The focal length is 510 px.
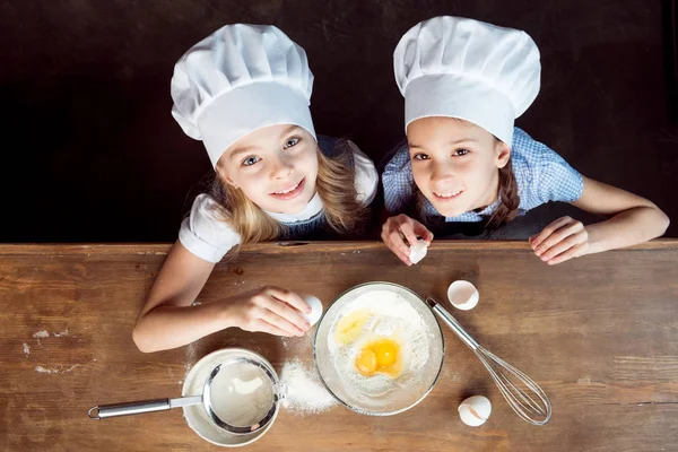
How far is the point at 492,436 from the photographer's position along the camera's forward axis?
40.0 inches

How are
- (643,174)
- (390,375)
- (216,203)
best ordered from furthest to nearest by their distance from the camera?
(643,174), (216,203), (390,375)

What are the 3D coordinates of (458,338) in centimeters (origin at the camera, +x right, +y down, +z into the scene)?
(24, 23, 105)

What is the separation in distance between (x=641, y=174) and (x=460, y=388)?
1.23 m

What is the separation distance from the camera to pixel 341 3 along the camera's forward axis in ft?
6.30

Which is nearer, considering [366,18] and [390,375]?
[390,375]

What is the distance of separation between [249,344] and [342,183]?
43cm

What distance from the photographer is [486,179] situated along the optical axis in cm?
107

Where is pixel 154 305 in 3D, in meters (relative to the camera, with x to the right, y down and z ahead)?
(-0.39, 0.17, 1.07)

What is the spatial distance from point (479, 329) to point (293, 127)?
566 millimetres

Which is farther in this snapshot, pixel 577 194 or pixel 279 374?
pixel 577 194

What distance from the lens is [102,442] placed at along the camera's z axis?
41.2 inches

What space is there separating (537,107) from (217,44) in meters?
1.27

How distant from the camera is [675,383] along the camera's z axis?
1035 millimetres

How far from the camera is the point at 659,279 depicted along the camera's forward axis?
3.50 ft

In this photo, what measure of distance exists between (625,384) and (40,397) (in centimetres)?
120

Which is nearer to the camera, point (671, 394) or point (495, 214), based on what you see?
point (671, 394)

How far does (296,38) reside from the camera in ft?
6.23

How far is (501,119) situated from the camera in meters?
1.02

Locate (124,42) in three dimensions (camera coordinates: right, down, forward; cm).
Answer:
(-80, -69, 192)

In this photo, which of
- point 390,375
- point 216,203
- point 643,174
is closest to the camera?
point 390,375

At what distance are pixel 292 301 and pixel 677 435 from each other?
813 millimetres

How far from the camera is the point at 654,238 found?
3.59 feet
